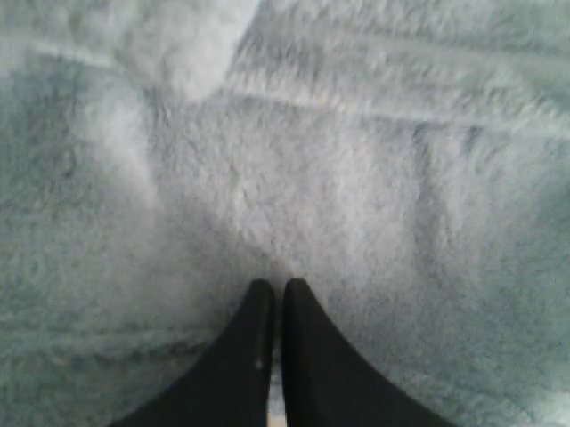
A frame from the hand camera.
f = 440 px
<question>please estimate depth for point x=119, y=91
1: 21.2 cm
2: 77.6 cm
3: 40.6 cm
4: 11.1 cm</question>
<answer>4</answer>
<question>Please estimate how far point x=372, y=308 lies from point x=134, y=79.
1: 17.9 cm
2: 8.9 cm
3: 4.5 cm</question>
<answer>2</answer>
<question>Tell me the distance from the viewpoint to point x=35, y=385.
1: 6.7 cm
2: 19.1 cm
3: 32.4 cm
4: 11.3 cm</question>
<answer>4</answer>
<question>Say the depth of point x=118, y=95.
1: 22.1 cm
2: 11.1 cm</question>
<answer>2</answer>
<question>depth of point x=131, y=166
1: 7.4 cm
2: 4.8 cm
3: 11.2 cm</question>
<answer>3</answer>
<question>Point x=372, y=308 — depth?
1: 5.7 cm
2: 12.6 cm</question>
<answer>2</answer>
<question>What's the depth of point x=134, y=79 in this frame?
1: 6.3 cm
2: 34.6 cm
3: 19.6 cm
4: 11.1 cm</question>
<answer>4</answer>
